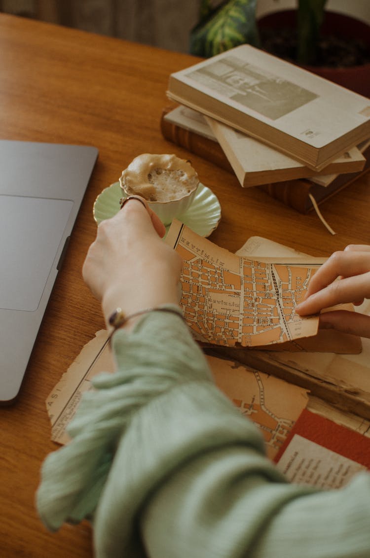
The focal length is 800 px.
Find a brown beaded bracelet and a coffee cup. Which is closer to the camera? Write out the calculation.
Brown beaded bracelet: pixel (124, 318), depth: about 69.0 cm
Coffee cup: pixel (161, 183), depth: about 89.6 cm
Depths: 69.0 < 89.6
Answer: brown beaded bracelet
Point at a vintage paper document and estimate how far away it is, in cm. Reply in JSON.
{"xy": [227, 376], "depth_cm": 75.3}
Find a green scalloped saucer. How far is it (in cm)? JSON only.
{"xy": [192, 218], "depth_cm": 92.6}
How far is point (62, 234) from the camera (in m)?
0.89
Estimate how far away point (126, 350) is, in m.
0.64
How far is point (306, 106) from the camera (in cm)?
98.8
